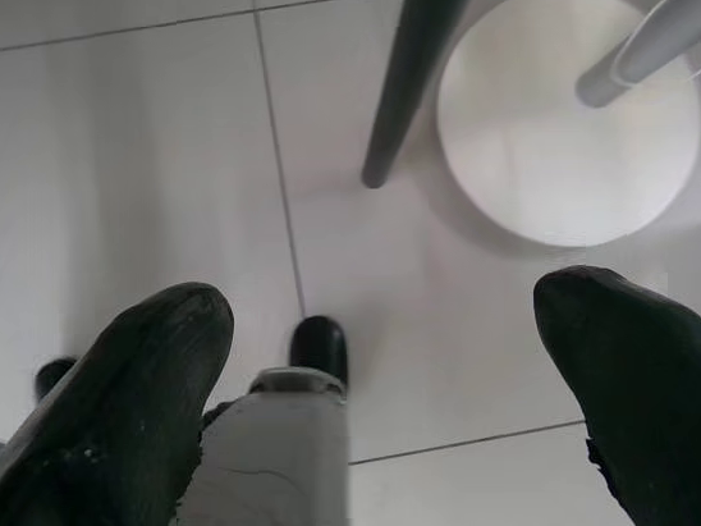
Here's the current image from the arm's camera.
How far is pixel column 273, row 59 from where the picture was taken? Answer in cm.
About 65.0 centimeters

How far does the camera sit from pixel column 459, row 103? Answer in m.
About 0.615 meters

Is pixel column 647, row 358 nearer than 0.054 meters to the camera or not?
No

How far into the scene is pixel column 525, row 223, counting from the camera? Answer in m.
About 0.600 meters

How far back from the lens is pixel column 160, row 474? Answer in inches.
About 2.8 inches

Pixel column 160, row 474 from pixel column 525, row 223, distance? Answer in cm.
About 58.0 centimeters

